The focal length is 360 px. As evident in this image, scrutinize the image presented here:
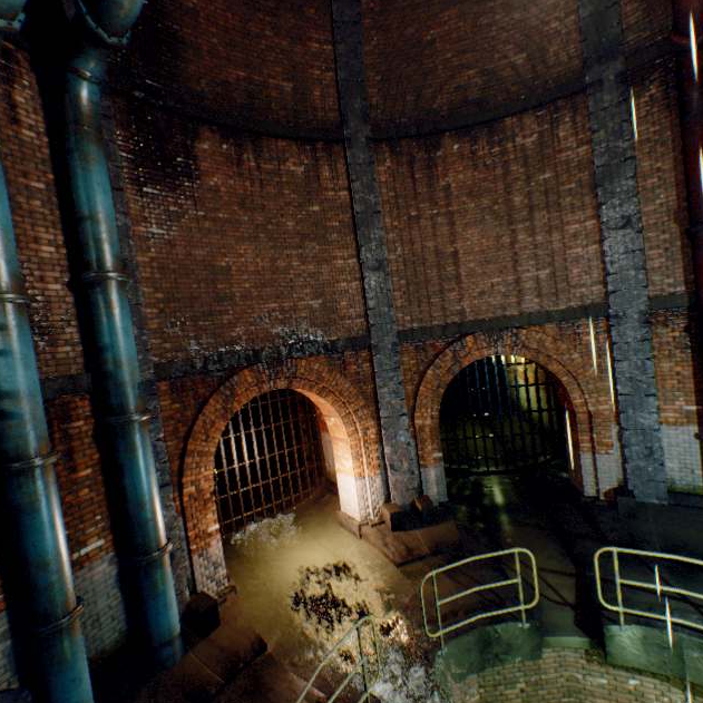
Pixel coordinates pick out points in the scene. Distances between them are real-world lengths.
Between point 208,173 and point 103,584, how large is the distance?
7.44 metres

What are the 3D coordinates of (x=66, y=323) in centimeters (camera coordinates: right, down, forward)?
(-422, -41, 527)

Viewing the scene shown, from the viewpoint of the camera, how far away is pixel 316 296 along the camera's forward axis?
8.47m

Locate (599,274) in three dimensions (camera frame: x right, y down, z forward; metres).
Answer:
(5.62, -1.74, 8.08)

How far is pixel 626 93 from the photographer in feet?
24.2

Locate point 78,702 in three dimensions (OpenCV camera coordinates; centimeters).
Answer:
(-339, 436, 441)

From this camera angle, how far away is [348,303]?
8744 millimetres

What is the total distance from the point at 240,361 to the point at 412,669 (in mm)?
6130

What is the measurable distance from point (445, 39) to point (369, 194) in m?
4.05

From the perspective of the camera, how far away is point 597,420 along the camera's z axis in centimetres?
828

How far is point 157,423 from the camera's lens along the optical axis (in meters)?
6.07

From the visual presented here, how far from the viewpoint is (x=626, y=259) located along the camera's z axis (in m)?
7.65

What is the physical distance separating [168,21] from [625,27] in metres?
9.14

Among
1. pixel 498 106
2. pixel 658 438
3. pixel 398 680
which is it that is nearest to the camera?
pixel 398 680

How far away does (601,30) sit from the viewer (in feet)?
24.5

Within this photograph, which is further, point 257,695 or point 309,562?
point 309,562

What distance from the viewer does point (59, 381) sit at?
5026mm

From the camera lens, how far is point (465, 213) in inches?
351

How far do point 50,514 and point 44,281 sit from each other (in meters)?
3.15

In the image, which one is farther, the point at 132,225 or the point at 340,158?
the point at 340,158

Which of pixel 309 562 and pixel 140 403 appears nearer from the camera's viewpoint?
pixel 140 403

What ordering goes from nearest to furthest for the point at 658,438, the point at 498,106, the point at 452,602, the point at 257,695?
the point at 257,695 → the point at 452,602 → the point at 658,438 → the point at 498,106

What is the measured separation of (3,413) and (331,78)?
916cm
